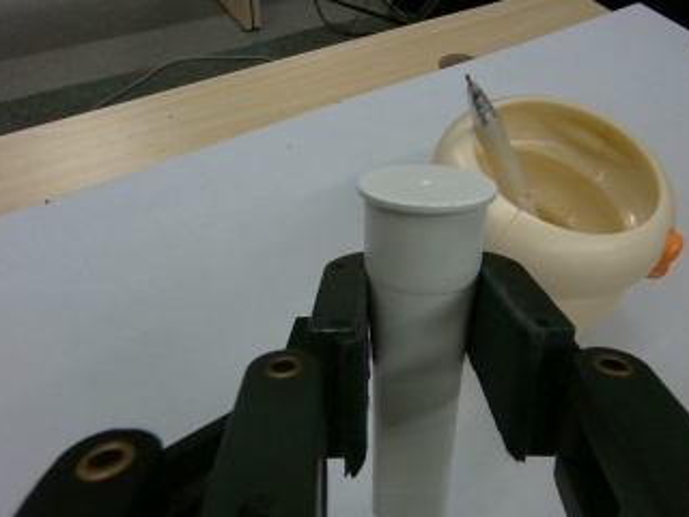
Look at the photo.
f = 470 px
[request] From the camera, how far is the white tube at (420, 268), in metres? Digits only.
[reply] 0.078
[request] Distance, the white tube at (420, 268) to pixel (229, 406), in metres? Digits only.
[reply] 0.168
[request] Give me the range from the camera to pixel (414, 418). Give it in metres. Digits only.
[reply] 0.093
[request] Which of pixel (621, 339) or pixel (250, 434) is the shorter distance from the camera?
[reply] pixel (250, 434)
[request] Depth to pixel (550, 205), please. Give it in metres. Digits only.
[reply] 0.223
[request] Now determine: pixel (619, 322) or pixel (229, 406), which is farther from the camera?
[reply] pixel (619, 322)
